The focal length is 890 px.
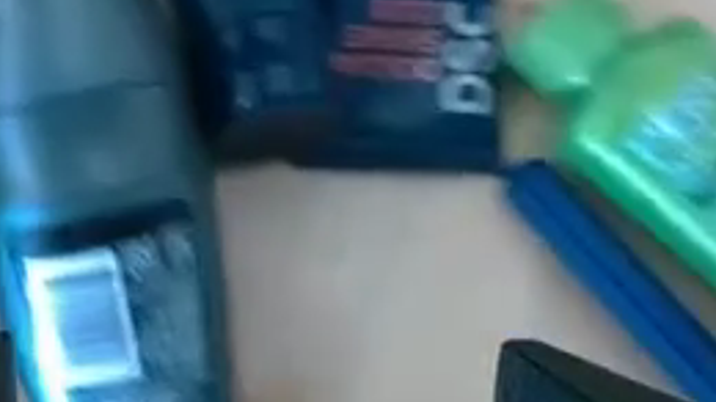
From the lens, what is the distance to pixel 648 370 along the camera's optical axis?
0.672 ft

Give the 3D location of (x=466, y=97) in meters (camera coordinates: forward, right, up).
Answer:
(0.200, 0.022, 0.022)

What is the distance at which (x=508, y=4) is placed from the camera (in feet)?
0.71

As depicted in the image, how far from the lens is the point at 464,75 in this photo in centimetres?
20.0

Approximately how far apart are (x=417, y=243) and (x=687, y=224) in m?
0.05

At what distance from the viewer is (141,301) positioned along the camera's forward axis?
0.15m

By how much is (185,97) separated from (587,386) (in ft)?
0.31

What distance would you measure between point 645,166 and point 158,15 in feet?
0.32

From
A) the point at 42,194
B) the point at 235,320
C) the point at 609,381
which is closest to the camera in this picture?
the point at 609,381

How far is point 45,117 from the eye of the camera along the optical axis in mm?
144

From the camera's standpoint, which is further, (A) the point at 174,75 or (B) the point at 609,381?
(A) the point at 174,75

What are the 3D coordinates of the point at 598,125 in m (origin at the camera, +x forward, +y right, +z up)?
(0.189, 0.046, 0.015)

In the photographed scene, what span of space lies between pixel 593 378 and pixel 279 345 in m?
0.10

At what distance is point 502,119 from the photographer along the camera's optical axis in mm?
205

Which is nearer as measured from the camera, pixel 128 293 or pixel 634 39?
pixel 128 293

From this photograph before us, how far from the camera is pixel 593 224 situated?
0.645 feet

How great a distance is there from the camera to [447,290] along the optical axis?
0.20 m
